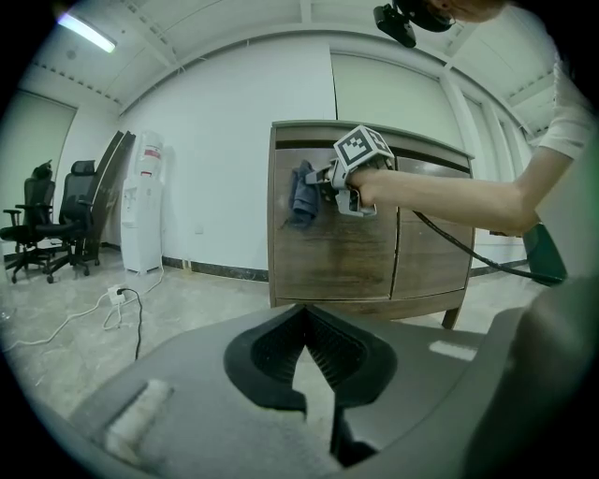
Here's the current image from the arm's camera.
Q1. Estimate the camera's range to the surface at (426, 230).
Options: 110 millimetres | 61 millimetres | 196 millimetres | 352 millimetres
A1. 352 millimetres

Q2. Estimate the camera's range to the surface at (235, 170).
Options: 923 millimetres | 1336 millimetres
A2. 923 millimetres

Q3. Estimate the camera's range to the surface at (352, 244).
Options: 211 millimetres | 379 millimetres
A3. 379 millimetres

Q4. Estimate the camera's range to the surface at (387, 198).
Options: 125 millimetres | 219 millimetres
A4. 219 millimetres

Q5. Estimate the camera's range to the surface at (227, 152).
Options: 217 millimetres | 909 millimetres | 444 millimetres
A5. 909 millimetres

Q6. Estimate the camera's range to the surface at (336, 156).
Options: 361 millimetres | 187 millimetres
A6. 361 millimetres

